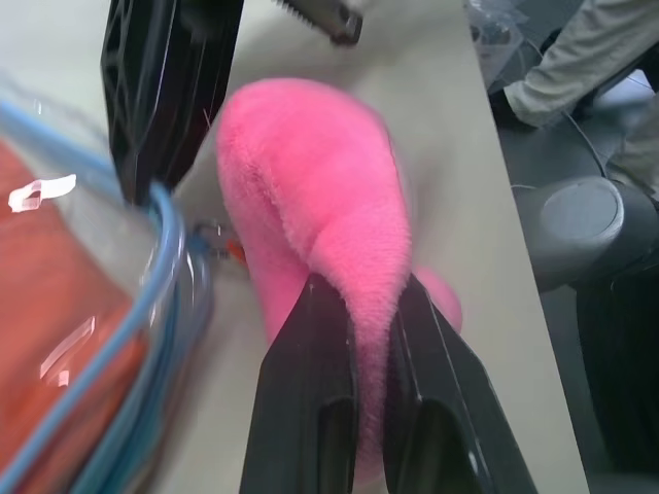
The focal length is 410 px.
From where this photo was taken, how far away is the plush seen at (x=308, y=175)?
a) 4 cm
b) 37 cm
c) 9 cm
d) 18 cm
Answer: c
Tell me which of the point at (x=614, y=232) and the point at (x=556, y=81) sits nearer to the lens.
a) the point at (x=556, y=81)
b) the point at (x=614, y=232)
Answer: b
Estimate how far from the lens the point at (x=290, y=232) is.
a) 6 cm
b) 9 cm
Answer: b
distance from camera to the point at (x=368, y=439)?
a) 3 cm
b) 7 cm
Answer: b
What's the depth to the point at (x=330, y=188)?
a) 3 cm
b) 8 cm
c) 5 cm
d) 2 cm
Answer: b
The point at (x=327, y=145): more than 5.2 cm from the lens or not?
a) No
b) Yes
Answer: b
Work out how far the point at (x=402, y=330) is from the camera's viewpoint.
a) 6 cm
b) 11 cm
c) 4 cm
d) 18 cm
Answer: a
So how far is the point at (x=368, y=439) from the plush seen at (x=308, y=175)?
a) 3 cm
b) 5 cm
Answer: b
